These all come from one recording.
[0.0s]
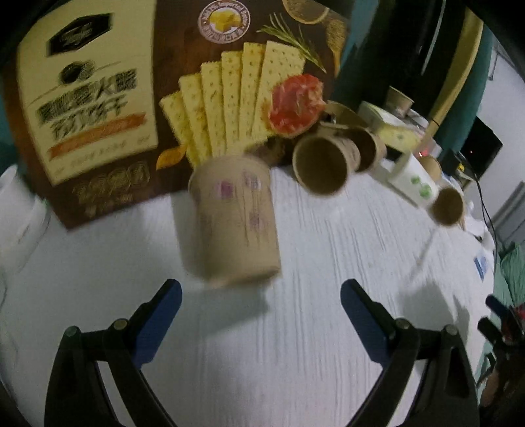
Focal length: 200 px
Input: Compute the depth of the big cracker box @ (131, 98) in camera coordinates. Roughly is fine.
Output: ~10 cm
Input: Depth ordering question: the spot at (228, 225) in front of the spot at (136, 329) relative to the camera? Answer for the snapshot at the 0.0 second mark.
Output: no
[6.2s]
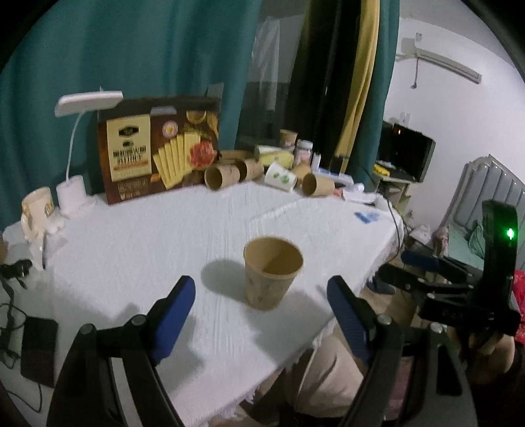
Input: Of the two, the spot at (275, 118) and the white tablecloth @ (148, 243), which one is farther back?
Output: the spot at (275, 118)
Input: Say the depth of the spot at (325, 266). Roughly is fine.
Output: ~35 cm
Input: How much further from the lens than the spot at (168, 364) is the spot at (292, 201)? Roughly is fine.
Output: ~38 cm
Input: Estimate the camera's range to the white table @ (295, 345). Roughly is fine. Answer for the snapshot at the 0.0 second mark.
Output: ~14 cm
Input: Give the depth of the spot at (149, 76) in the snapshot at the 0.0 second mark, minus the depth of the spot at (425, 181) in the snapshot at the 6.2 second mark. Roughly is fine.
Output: -142 cm
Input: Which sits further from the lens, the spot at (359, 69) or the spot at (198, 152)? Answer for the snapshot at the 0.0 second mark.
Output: the spot at (359, 69)
